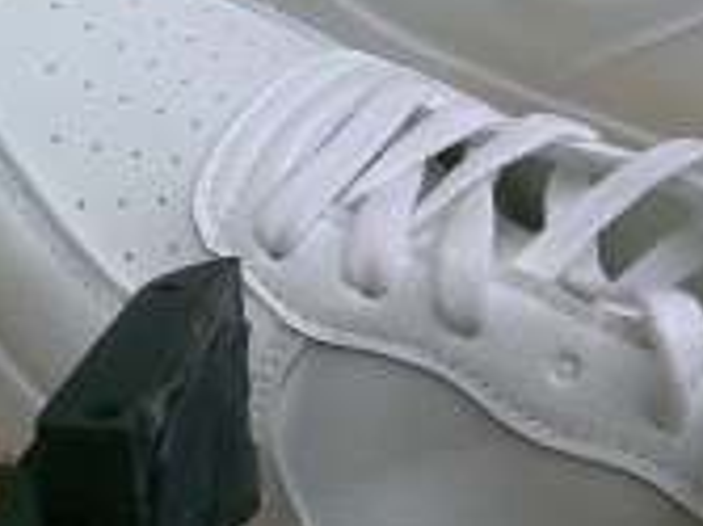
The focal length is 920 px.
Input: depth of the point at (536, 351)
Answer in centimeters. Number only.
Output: 13.3
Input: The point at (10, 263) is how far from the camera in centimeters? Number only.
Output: 15.7
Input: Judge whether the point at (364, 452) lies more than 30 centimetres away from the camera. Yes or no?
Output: No.
